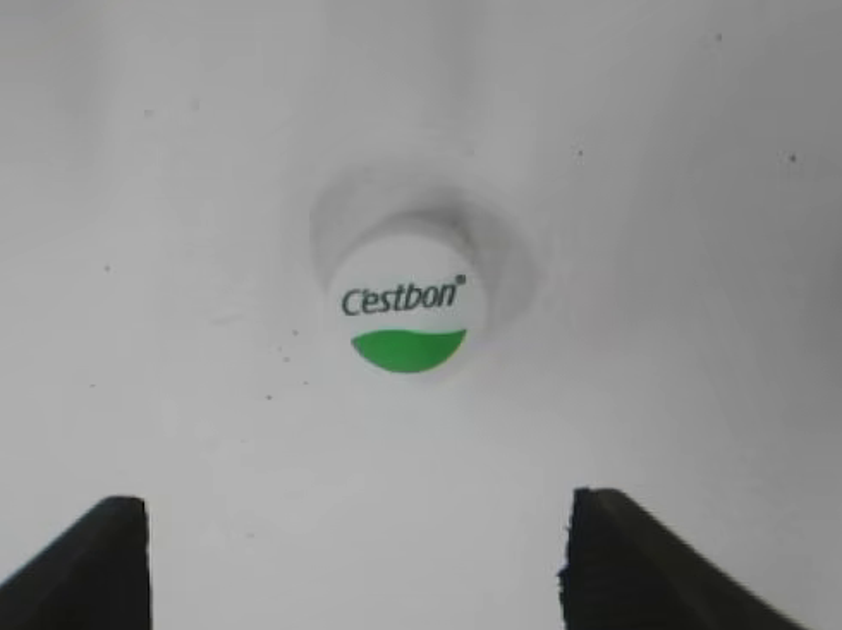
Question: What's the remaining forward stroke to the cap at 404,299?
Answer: About 3.1 cm.

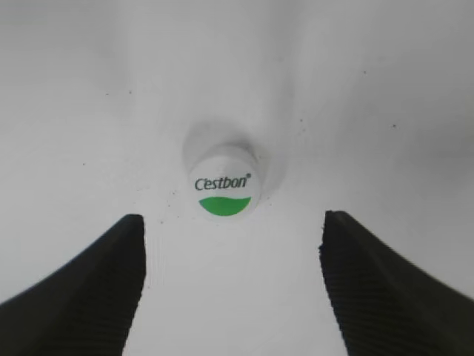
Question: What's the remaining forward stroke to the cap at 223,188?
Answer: About 1.6 cm.

